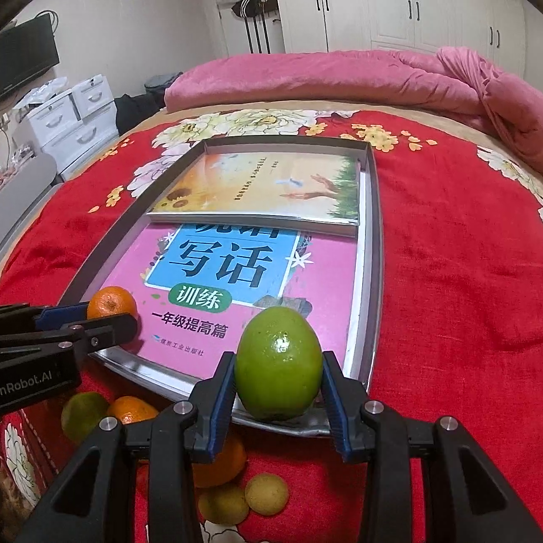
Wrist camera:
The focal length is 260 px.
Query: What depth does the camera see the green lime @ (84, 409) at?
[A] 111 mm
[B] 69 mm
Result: [A] 111 mm
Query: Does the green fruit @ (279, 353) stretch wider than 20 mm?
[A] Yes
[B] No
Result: [A] Yes
